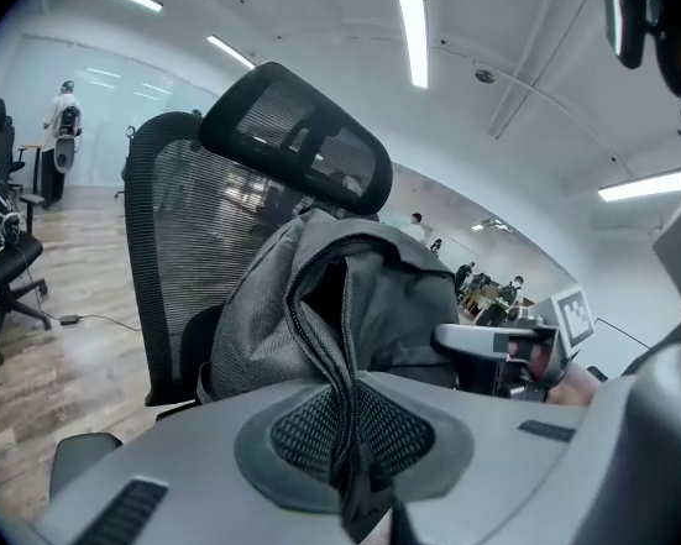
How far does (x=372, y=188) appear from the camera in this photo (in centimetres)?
37.6

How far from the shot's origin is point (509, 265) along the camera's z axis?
3.705 meters

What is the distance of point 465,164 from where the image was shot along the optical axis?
2506 mm

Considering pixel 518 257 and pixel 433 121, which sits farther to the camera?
pixel 518 257

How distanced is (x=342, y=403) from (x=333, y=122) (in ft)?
1.321

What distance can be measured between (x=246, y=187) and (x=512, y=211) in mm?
3737

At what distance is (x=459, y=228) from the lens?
4471 mm

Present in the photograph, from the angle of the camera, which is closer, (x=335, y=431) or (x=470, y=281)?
(x=335, y=431)

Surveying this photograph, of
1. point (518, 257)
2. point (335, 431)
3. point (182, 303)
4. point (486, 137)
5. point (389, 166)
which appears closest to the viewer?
point (335, 431)

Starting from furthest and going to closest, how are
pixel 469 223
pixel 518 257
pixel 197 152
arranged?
1. pixel 469 223
2. pixel 518 257
3. pixel 197 152

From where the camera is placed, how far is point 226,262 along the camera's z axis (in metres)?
0.292

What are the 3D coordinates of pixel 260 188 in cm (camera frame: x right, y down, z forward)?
(-13.8, -14.5, 29.4)

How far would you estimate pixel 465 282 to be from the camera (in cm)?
473.2

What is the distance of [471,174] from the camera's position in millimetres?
2509

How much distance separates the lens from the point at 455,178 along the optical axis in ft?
8.661

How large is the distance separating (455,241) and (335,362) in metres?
5.591

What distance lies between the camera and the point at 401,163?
294.1 cm

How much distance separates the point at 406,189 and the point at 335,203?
5.183m

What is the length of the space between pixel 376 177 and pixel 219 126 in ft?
0.968

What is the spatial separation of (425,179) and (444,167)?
0.395 m

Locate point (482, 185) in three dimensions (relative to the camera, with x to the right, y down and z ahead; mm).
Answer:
(2324, -1453, 2478)

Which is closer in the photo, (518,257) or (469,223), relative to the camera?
(518,257)

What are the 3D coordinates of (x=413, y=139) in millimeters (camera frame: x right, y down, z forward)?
(1238, -2318, 2719)
